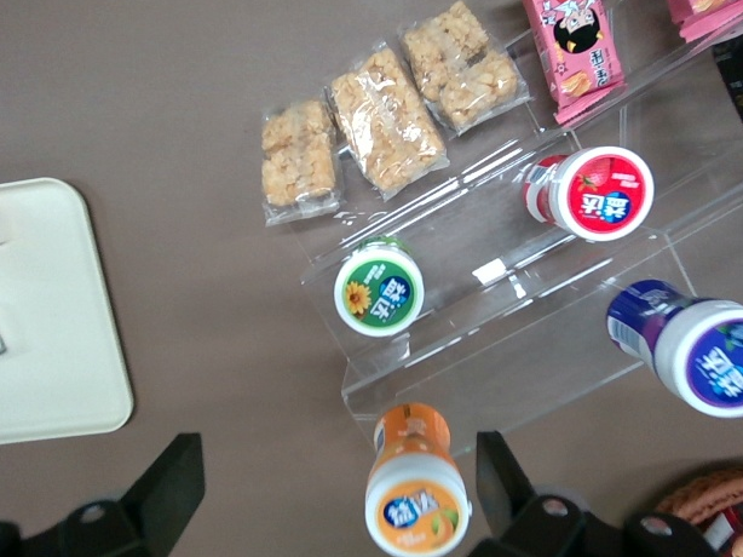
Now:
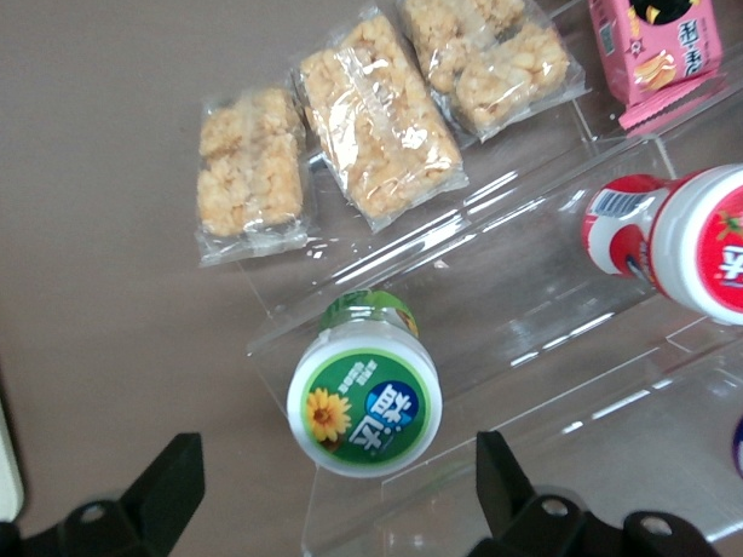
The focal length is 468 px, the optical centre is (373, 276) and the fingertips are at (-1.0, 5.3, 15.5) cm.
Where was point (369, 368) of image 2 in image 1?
[381, 269]
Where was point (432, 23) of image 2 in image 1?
[423, 52]
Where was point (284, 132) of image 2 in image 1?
[321, 132]
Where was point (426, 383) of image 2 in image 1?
[414, 277]
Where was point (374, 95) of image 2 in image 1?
[383, 104]
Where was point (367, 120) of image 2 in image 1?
[379, 122]
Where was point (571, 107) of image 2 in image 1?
[526, 108]
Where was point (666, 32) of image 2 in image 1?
[581, 57]
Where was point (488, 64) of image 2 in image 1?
[461, 81]
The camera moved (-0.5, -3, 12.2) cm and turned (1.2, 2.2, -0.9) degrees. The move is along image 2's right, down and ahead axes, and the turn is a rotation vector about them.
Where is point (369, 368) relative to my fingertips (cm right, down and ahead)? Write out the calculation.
Match in image 1: (381, 269)
Lens distortion: small
With the camera's turn undone = (381, 269) rotated by (-1.2, -2.2, 0.9) degrees = (363, 279)
Shift in y = 279 - 368 = -89 px
Pixels from centre = 279 - 276 = 3 px
Depth = (focal length * move down - pixels from centre * move ahead) / shift = (468 * (-3) - 3 * 12.2) / (-89) = (-1404 - 36.6) / (-89) = -1440.6 / (-89) = 16.2 cm
Right of the camera = (x - centre x) * depth / focal length = (369 - 373) * 16.2 / 468 = -0.1 cm
Down from the camera = (y - centre y) * depth / focal length = (368 - 276) * 16.2 / 468 = 3.2 cm
Offset = (right, down, depth) - fingertips = (-0.1, 3.2, 16.2) - (-1.0, 5.3, 15.5) = (0.9, -2.1, 0.7) cm
Between the fingers? no
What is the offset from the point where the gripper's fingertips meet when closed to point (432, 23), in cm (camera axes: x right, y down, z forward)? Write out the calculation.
Match in image 1: (423, 52)
Lens distortion: small
With the camera's turn undone = (423, 52) rotated by (-1.2, -2.2, 0.9) degrees = (408, 65)
Shift in y = 65 - 23 = 42 px
Pixels from centre = 65 - 276 = -211 px
Depth = (focal length * move down - pixels from centre * move ahead) / shift = (468 * (-3) - (-211) * 12.2) / 42 = (-1404 - (-2574.2)) / 42 = 1170.2 / 42 = 27.9 cm
Right of the camera ≈ 3.6 cm
Down from the camera ≈ -15.3 cm
Offset = (right, down, depth) - fingertips = (3.6, -15.3, 27.9) - (-1.0, 5.3, 15.5) = (4.6, -20.6, 12.4) cm
Between the fingers? no
